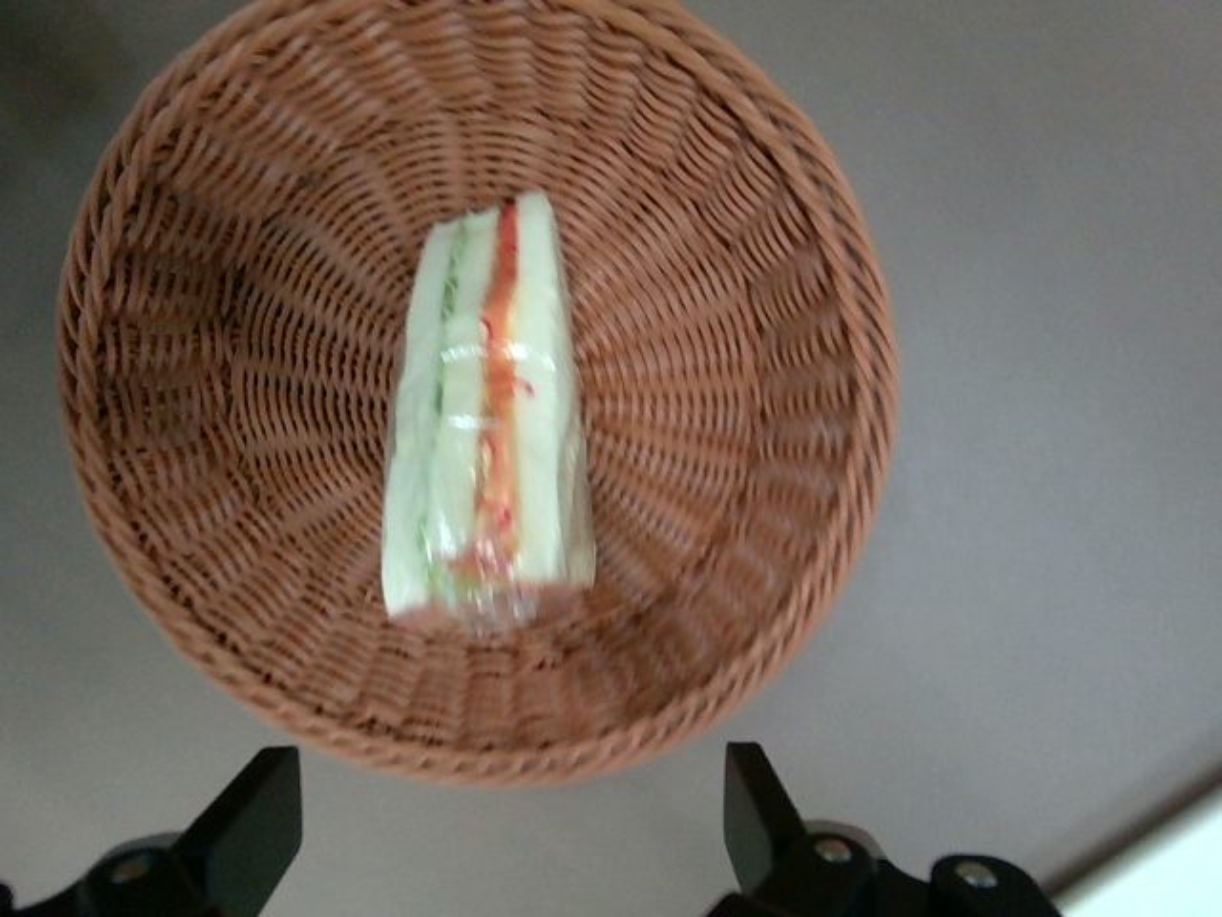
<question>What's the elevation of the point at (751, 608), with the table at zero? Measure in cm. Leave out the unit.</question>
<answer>4</answer>
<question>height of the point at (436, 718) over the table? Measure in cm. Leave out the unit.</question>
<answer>4</answer>
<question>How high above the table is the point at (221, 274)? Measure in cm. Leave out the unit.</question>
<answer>2</answer>
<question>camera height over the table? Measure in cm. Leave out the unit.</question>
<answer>31</answer>
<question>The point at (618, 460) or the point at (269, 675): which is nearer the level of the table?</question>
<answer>point at (618, 460)</answer>
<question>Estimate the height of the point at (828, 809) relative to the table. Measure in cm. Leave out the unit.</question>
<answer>0</answer>
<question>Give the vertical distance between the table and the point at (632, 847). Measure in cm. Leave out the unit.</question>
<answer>0</answer>
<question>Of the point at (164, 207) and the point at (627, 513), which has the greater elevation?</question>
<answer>point at (164, 207)</answer>
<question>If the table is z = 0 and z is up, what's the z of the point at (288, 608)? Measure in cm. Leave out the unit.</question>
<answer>3</answer>
